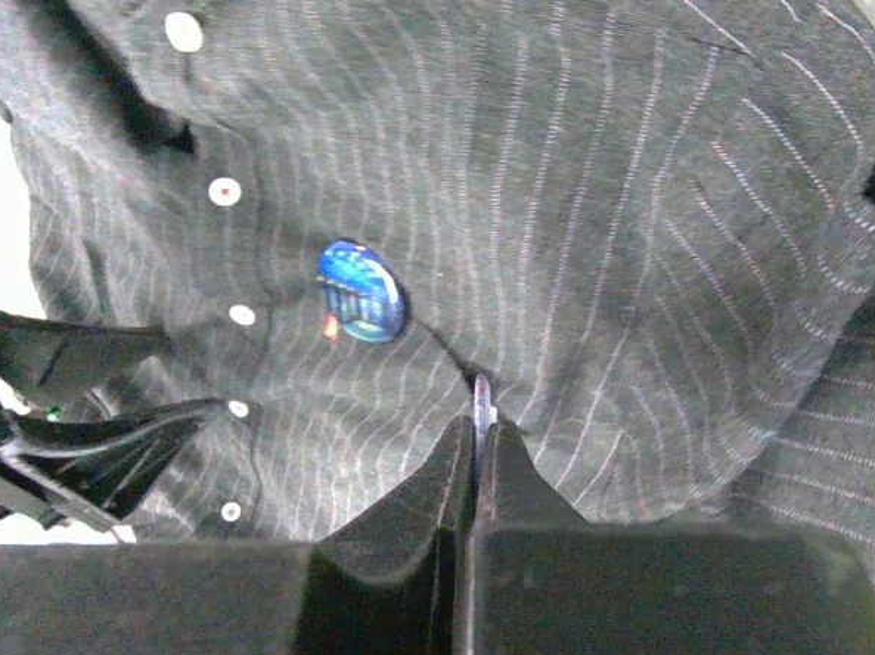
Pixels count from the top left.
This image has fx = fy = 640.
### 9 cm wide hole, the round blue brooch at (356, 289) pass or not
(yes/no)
yes

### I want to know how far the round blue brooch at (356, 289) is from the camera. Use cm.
~26.0 cm

